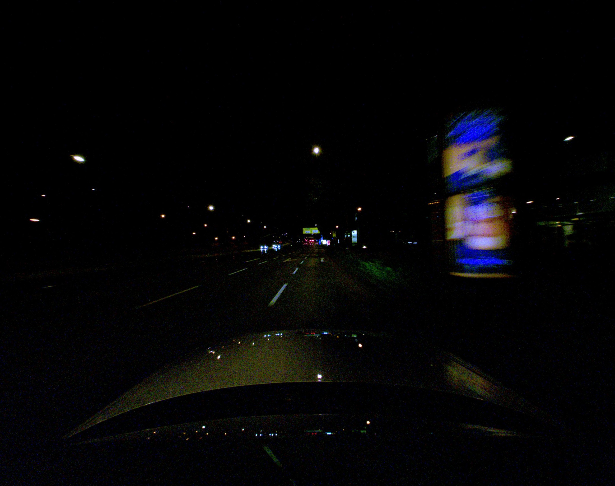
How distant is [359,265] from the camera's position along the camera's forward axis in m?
13.8

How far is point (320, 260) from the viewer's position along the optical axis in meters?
20.4

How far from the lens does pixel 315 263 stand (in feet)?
58.2

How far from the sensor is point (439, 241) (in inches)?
207

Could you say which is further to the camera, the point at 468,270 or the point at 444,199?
the point at 444,199

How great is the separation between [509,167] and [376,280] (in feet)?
17.0

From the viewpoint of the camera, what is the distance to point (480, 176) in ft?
15.2

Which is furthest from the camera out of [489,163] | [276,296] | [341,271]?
[341,271]

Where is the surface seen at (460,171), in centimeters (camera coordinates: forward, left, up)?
(482, -312, 144)

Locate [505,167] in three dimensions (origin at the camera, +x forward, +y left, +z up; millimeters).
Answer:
(4711, -3962, 1506)

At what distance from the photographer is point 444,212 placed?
5.03 m

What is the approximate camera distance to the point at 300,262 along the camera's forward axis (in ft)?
61.1

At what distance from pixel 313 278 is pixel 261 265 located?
23.9 feet

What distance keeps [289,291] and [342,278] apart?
3152mm

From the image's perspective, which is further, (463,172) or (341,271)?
(341,271)

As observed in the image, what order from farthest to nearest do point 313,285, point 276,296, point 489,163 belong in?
point 313,285
point 276,296
point 489,163

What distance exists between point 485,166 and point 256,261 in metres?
17.6

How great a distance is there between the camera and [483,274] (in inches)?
180

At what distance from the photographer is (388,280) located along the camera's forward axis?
8036mm

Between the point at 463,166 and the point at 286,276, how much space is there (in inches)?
323

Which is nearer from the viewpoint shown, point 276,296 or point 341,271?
point 276,296

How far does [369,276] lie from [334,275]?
199cm

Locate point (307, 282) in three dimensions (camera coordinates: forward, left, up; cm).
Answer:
(910, 19, -158)
